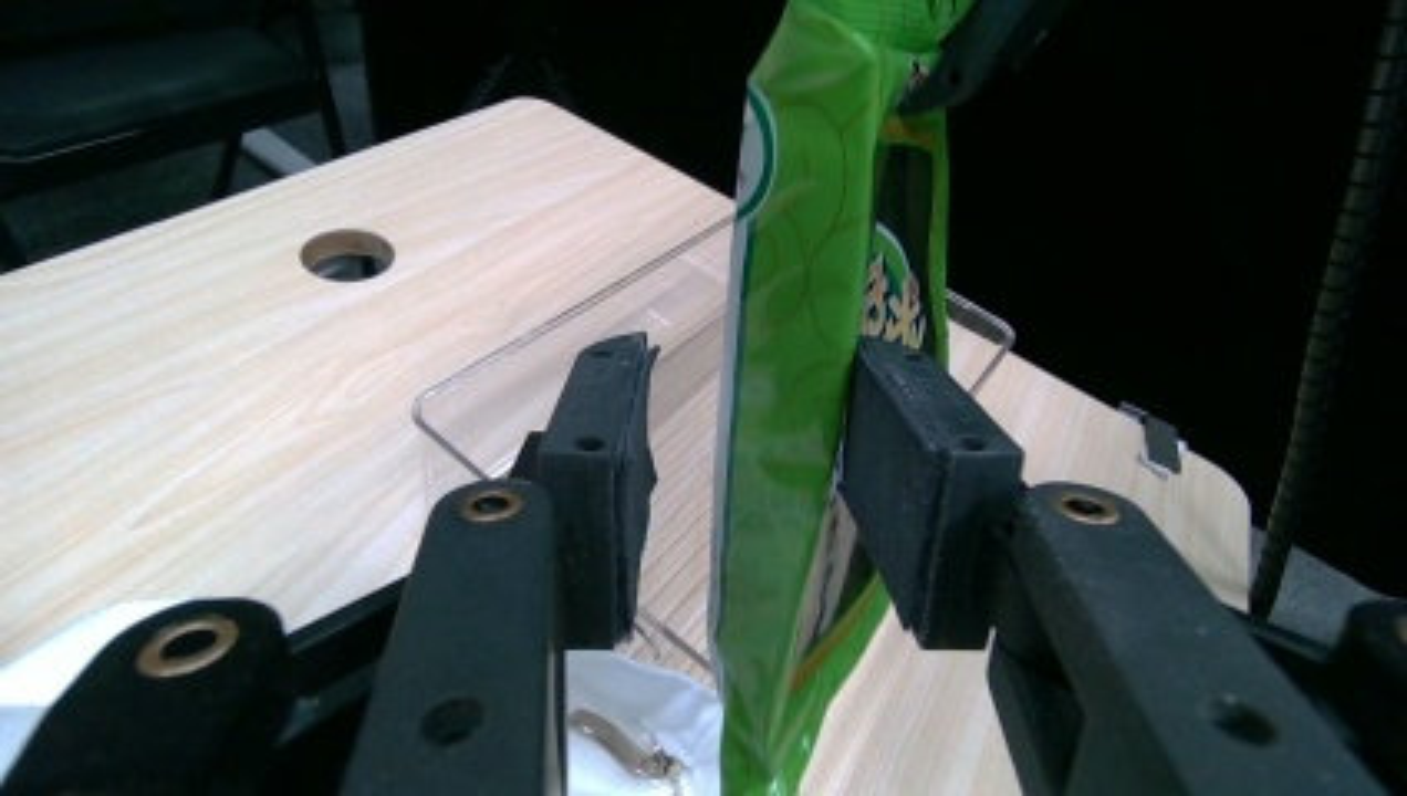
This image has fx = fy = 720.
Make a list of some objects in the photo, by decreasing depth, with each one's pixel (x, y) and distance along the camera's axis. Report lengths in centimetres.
black chair: [87, 87]; 80.3 cm
clear plastic box: [476, 419]; 35.6 cm

